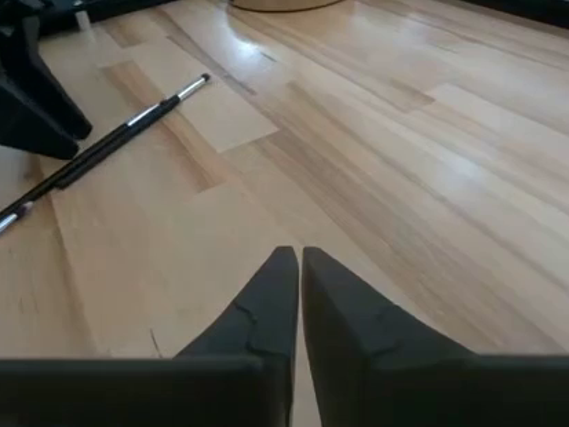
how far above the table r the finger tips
6.0 cm.
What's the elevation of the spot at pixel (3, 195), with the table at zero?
0.0 cm.
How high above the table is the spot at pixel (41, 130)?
2.9 cm.
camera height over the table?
14.5 cm.
